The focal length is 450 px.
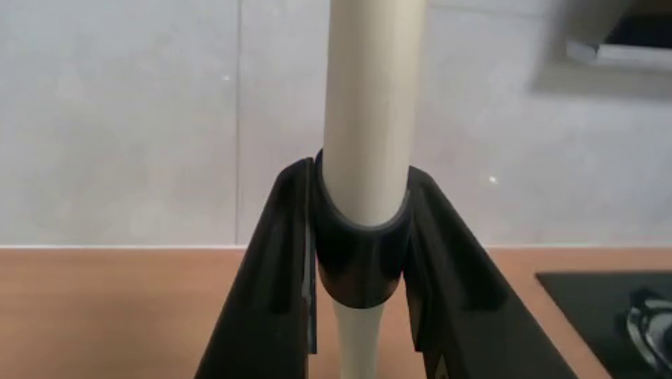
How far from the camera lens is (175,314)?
0.575 m

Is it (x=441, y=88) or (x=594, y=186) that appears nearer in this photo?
(x=441, y=88)

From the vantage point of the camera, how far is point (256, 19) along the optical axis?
566mm

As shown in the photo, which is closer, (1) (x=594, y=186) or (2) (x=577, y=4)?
(2) (x=577, y=4)

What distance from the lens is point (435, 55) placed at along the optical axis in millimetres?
634

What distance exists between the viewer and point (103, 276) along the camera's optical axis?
0.610m

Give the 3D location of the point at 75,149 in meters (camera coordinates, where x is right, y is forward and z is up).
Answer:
(-0.374, 0.622, 0.057)

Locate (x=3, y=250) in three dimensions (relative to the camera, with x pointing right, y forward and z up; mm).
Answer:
(-480, 616, -88)

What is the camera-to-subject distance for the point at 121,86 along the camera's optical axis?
583 mm

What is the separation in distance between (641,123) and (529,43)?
275mm

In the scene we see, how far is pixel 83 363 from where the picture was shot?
49.5 cm

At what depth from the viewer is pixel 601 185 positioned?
83.0 cm

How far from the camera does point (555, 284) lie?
28.89 inches

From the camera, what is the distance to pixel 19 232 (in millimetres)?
678

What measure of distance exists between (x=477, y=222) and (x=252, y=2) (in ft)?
1.786

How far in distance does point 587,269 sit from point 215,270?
65.6 centimetres

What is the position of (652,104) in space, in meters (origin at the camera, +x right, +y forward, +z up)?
(0.517, 0.731, 0.139)

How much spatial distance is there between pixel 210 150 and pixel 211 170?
3.5 cm

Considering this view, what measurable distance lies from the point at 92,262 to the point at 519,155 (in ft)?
2.304

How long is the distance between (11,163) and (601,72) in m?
0.892
